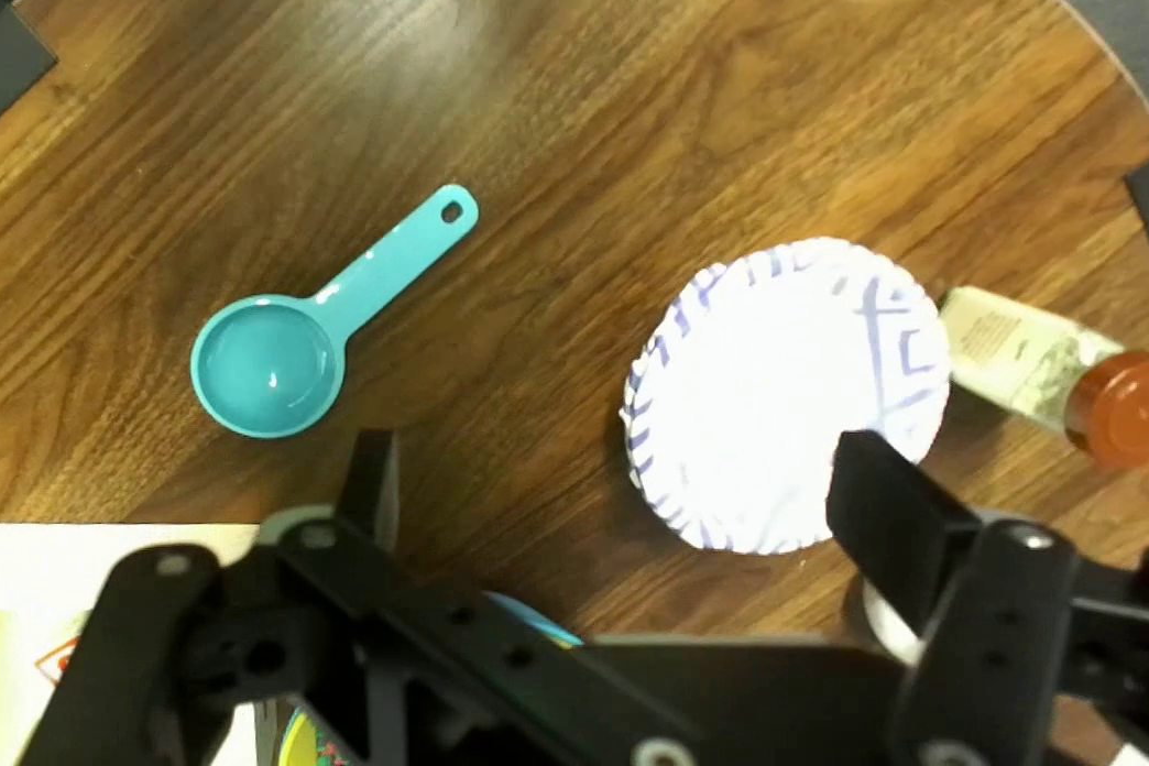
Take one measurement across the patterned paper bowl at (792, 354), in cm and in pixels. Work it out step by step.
True size ≈ 14.9 cm
Edge pixels: (648, 501), (913, 279)
Size in the image = √((913 − 648)² + (501 − 279)²) = 346 px
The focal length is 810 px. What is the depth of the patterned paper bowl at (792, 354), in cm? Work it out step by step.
Depth = focal length × true size / size in the image = 810 × 14.9 / 346 = 34.9 cm
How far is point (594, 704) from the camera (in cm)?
7.5
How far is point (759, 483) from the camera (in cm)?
38.0
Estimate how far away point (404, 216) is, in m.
0.360
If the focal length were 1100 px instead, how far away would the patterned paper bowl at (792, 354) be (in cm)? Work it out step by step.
Depth = focal length × true size / size in the image = 1100 × 14.9 / 346 = 47.4 cm
